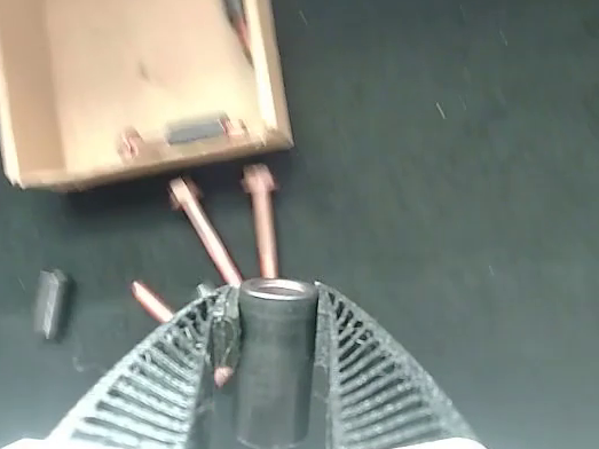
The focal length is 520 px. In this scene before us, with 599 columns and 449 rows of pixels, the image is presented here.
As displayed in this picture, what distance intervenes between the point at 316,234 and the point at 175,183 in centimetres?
8.5

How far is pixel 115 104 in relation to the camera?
31.8 cm

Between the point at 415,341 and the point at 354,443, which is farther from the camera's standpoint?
the point at 415,341

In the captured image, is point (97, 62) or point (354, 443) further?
point (97, 62)

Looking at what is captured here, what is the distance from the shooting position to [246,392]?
0.124 metres

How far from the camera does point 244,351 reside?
12.3cm

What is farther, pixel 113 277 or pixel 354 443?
pixel 113 277

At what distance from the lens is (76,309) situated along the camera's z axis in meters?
0.334

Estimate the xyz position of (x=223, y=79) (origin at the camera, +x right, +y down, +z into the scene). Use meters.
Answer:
(-0.044, -0.085, 0.303)

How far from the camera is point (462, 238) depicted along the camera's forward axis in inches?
10.87

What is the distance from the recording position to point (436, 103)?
281 millimetres

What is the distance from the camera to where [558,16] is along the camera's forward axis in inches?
10.54

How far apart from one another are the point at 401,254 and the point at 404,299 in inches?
0.95

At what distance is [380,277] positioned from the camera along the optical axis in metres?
0.286

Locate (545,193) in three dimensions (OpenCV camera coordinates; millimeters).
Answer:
(124, -16, 267)

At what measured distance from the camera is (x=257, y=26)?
27.0 cm

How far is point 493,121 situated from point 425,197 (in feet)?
0.169

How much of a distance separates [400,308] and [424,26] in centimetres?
15.3

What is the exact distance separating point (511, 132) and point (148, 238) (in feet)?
0.710

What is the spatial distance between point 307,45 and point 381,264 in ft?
0.435

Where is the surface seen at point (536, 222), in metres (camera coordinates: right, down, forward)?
(0.119, -0.001, 0.267)
